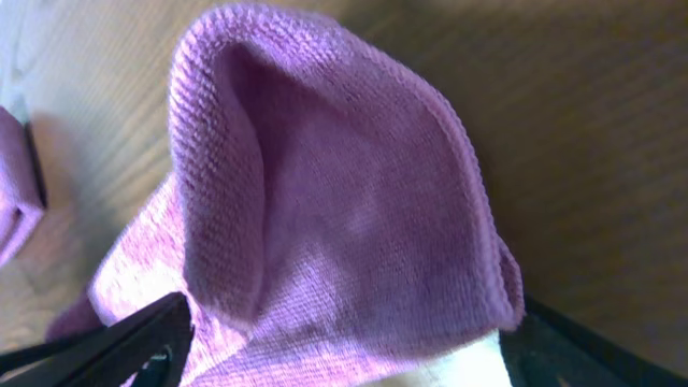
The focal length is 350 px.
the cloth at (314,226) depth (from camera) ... 0.11 m
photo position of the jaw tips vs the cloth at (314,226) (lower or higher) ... lower
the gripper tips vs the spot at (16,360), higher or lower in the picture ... higher
